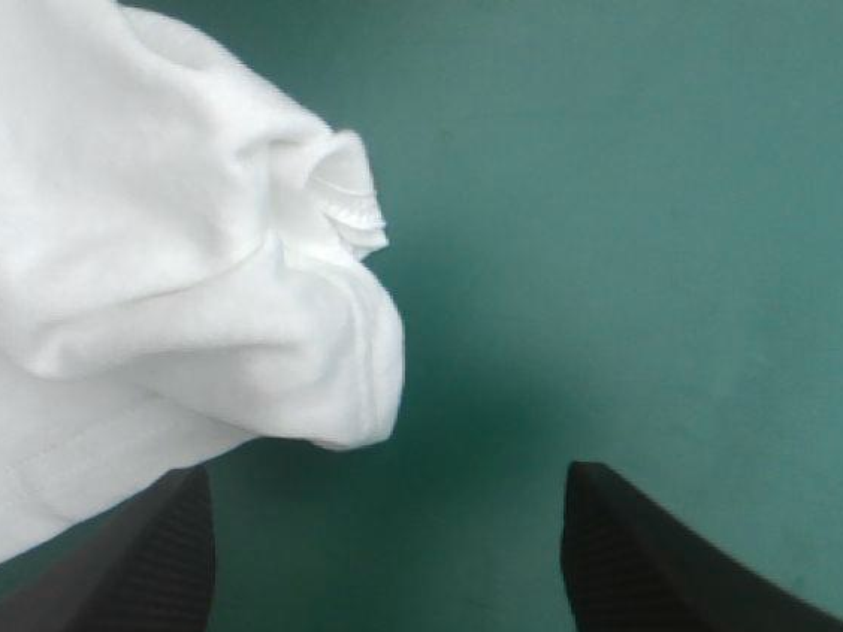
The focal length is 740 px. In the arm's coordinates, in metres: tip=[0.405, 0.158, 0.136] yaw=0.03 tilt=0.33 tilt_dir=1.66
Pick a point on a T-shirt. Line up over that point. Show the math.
T-shirt: at (136, 224)
Going straight down, the gripper lands at: (381, 454)
Error right in the image ≈ -0.048 m
Error up in the image ≈ 0.049 m
Image right, in the arm's axes = (cos(yaw), sin(yaw)) = (cos(0.03), sin(0.03)) = (1.000, 0.030)
Image up, in the arm's axes = (-sin(yaw), cos(yaw)) = (-0.030, 1.000)
Move = error right × image right + error up × image up = -0.048 × (1.000, 0.030) + 0.049 × (-0.030, 1.000) = (-0.049, 0.048) m
Target = tip + move = (0.405, 0.158) + (-0.049, 0.048) = (0.356, 0.206) m
Distance to move = √((-0.049)² + 0.048²) = 0.069 m
Lined up already (within 0.02 m)? 0.069 ≥ 0.02, so no
